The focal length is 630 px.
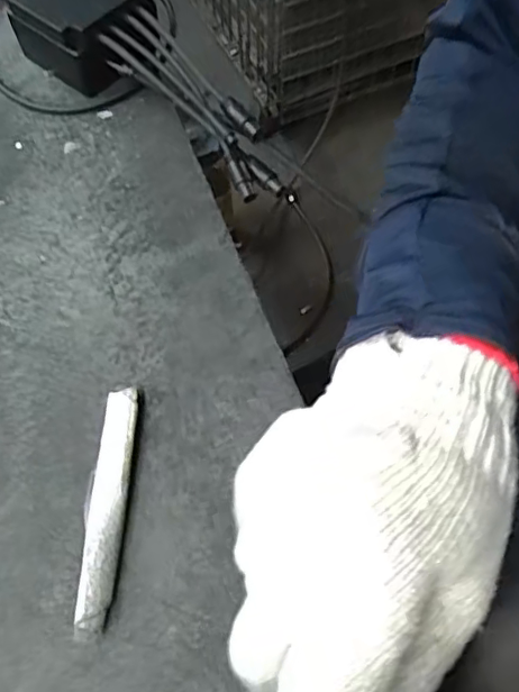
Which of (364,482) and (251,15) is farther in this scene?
(251,15)

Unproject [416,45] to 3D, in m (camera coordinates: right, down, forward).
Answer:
(0.359, -0.690, 1.482)

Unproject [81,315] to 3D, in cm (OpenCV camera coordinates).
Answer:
(-10.2, -1.7, 35.4)

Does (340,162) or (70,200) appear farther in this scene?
(340,162)

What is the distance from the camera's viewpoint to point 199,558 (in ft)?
0.942

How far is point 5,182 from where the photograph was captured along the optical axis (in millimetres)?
407

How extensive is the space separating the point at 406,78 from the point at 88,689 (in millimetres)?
1564

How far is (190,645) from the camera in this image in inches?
10.61

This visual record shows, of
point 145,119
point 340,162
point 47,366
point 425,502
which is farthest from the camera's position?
point 340,162

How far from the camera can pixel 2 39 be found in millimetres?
477

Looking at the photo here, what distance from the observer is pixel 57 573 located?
0.284 meters

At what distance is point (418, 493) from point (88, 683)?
17.4 centimetres

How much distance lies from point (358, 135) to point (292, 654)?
60.68 inches

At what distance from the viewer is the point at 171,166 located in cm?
40.9

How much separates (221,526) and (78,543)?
0.069 metres

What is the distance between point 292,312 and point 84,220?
2.945ft

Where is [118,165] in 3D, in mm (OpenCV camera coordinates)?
(-93, -118, 413)

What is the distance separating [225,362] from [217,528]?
8.9cm

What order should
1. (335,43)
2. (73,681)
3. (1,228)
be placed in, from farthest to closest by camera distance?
(335,43)
(1,228)
(73,681)

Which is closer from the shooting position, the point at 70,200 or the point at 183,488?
the point at 183,488

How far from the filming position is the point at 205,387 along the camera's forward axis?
33.1 cm

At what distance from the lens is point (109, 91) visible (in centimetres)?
44.4

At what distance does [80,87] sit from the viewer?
0.444 m
